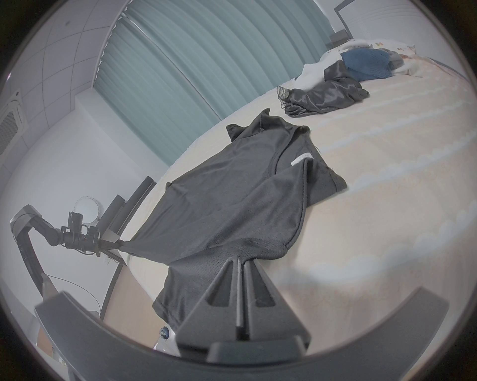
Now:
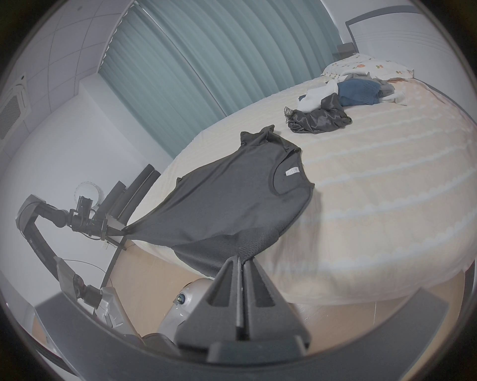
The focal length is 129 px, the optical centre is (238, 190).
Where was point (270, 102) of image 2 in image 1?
[265, 97]
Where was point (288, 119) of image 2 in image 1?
[284, 103]
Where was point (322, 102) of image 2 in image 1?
[326, 73]
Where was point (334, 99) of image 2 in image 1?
[341, 66]
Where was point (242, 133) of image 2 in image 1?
[230, 126]
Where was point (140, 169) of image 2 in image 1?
[139, 182]
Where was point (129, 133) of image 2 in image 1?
[126, 146]
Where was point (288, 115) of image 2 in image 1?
[284, 98]
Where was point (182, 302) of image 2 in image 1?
[166, 337]
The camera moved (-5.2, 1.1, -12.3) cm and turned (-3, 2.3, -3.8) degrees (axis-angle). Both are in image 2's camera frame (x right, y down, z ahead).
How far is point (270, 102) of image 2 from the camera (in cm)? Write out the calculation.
Same point in image 1: (265, 97)
Lens distortion: too large to triangulate
Depth ≈ 83.9 cm
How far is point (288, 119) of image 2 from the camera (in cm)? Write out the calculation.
Same point in image 1: (284, 103)
Lens distortion: too large to triangulate
Depth ≈ 42.4 cm
